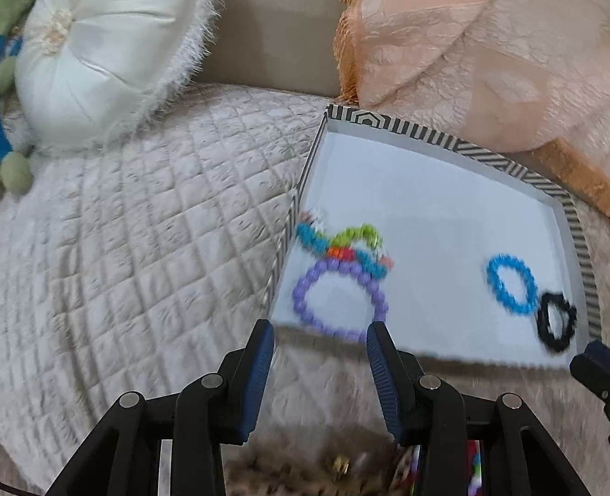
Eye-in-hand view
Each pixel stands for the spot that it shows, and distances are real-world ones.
distance the point at <394, 115> to the point at <157, 95>: 0.287 m.
closer one (the point at <486, 334>, the point at <445, 226>): The point at <486, 334>.
range the point at <414, 261> to the point at <250, 455>: 0.196 m.
nearer the camera, the point at <414, 261> or the point at <250, 455>: The point at <250, 455>.
the point at <445, 226> ↔ the point at <448, 280> distance: 0.056 m.
